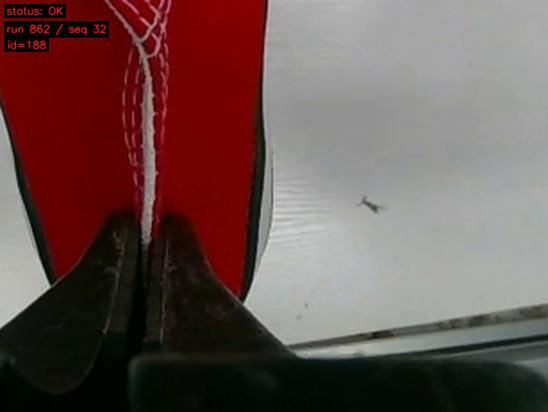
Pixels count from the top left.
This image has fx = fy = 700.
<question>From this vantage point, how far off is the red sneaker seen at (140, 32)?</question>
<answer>About 11 cm</answer>
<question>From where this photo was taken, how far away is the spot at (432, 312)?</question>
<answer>About 41 cm</answer>
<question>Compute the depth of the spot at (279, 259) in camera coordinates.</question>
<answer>About 37 cm</answer>
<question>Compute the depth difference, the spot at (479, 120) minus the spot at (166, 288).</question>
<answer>About 29 cm</answer>
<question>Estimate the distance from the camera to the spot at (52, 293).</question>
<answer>About 10 cm</answer>
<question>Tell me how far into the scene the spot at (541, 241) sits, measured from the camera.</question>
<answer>About 42 cm</answer>
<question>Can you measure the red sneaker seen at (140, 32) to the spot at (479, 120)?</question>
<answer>About 31 cm</answer>
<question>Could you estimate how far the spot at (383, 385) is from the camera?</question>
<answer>About 3 cm</answer>
